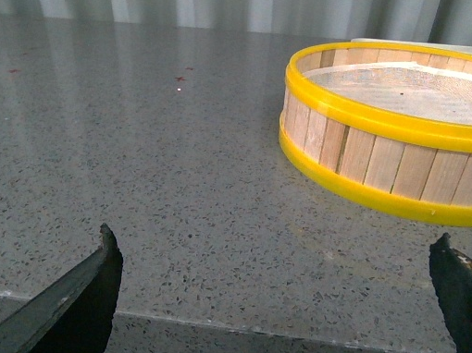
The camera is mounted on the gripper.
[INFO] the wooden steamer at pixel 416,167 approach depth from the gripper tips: 0.117 m.
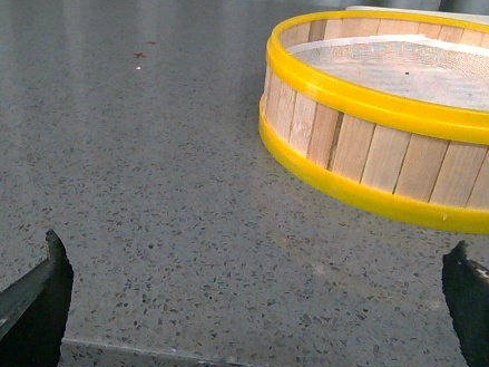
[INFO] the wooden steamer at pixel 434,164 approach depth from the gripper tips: 0.114 m.
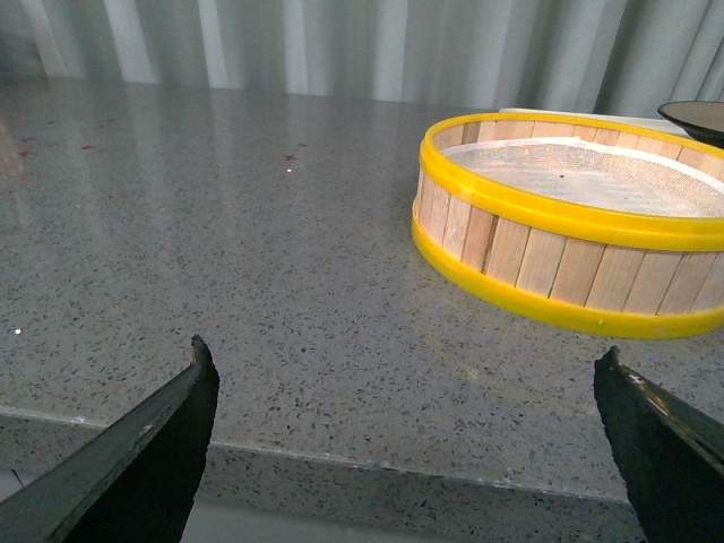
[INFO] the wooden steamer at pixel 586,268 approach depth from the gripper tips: 0.115 m.
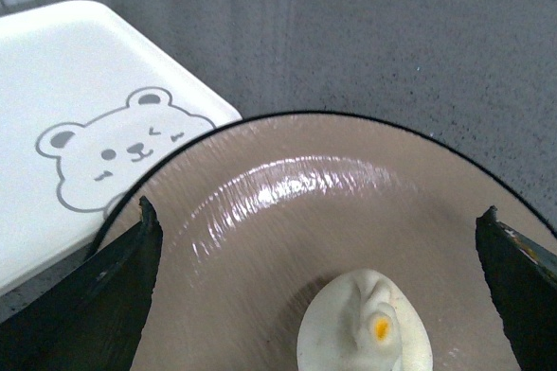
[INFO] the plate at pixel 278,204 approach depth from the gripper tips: 0.089 m.
